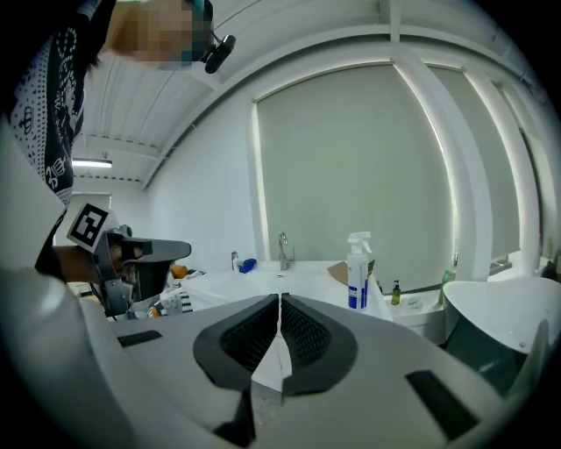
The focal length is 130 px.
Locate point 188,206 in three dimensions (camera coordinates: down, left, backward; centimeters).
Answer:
(-27.6, 116.4, -146.3)

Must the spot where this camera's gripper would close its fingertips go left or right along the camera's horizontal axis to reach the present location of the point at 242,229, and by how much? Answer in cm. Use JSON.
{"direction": "left", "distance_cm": 31.2}

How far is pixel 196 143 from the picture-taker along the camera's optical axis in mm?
1393

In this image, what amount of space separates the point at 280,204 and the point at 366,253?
2.812 feet

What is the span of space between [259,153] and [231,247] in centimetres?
93.3

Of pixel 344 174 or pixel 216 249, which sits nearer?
pixel 344 174

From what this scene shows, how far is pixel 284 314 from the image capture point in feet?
0.317

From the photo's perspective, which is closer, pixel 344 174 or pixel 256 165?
pixel 344 174

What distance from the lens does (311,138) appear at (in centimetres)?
94.6

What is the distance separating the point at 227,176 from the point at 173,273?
4.181ft

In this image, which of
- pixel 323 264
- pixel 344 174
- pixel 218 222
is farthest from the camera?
pixel 218 222

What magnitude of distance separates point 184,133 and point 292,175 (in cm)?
199.0

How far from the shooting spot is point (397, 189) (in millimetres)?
713

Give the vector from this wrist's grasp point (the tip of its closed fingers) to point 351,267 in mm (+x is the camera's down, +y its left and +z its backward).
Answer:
(60, -213, -242)

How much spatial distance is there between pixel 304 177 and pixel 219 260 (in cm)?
109.9

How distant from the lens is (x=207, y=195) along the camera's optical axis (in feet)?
4.183

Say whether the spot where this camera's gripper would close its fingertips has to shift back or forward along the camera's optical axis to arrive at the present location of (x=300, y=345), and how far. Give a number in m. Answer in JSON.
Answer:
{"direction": "back", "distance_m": 0.031}

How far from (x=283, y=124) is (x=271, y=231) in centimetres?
101.1

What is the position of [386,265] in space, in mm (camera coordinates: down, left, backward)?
(264, -751, -770)

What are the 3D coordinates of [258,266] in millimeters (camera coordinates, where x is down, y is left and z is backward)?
(290, 171, -974)

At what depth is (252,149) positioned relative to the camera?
108.2 centimetres

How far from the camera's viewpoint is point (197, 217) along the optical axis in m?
1.376

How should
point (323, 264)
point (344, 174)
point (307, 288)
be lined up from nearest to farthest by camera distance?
point (307, 288)
point (323, 264)
point (344, 174)

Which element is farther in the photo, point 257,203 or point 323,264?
point 257,203

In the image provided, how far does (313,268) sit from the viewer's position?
769 millimetres

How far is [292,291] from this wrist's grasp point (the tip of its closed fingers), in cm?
53.1

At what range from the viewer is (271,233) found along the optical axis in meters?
1.150
